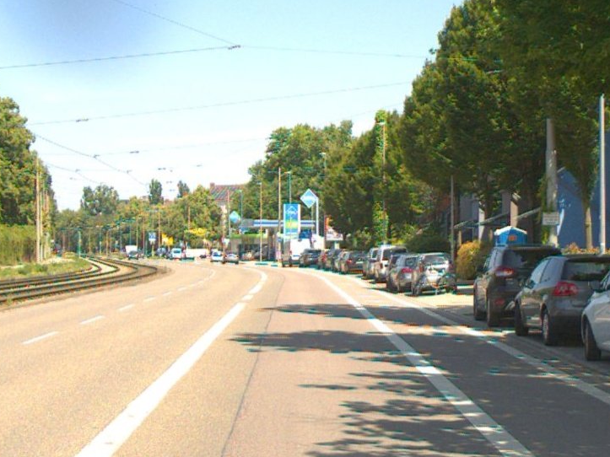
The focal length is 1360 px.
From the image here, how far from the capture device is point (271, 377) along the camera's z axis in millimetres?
16480

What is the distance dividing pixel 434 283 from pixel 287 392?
35.7m

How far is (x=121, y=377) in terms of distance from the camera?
16.5 meters

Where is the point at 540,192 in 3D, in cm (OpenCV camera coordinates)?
(809, -118, 4663)

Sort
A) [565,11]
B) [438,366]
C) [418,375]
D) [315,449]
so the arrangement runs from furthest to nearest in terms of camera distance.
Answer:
[565,11]
[438,366]
[418,375]
[315,449]

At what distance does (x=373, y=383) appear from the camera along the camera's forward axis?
52.8ft

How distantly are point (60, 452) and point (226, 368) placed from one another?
7430 millimetres

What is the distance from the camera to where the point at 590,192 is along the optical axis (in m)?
47.1

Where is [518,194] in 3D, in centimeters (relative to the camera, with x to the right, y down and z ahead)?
(911, -140, 5786)

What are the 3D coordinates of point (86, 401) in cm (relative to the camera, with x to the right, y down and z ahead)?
(-223, 169, 1393)

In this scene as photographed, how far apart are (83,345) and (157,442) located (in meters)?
12.0

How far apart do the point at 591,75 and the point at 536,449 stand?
66.8ft

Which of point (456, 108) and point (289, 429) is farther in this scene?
point (456, 108)

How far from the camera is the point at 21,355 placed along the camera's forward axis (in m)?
20.5

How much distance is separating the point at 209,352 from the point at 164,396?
19.3 feet

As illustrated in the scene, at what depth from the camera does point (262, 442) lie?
36.0 ft

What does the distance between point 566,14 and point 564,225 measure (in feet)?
72.9

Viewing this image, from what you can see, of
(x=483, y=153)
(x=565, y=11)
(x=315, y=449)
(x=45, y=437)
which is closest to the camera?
(x=315, y=449)

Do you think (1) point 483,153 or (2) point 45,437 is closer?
(2) point 45,437

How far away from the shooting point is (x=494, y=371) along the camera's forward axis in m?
18.3

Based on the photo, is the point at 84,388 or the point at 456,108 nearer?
the point at 84,388

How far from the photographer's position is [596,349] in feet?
65.1

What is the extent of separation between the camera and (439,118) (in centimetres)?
6713
